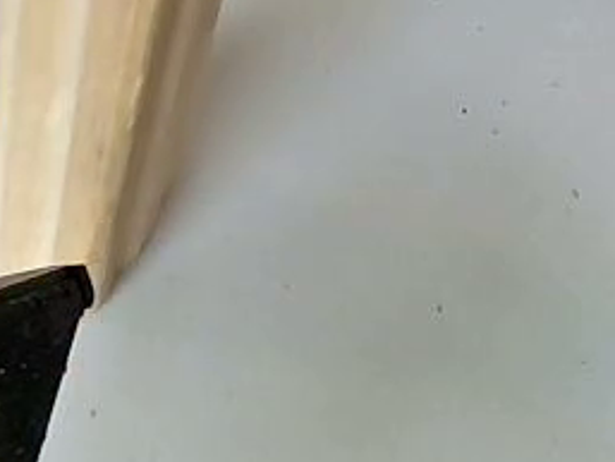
Query: Camera distance of the surface at 51,240?
[a] 3.9in [b] 5.8in
Result: b
Query: Could you estimate how far the surface at 285,125 is from the camera?
[a] 5.2in [b] 8.0in
Result: b
Query: I'm trying to figure out if the surface at 285,204 or the surface at 381,37 is closer to the camera. Which?
[a] the surface at 285,204 [b] the surface at 381,37
Result: a
Query: Answer this for the image: the surface at 527,355 closer to the camera than the surface at 154,281?
[a] Yes [b] No
Result: b
Query: In this picture, how far from the camera is the surface at 317,111?
[a] 4.0in [b] 8.3in
Result: b
Query: How far is the surface at 154,281 away from the surface at 381,37?
[a] 2.5in [b] 5.0in [c] 20.5in [d] 10.2in
Result: b
Query: Tell me the distance between the surface at 285,204 and the surface at 527,355.
[a] 6.3in [b] 12.7in [c] 3.1in
Result: c
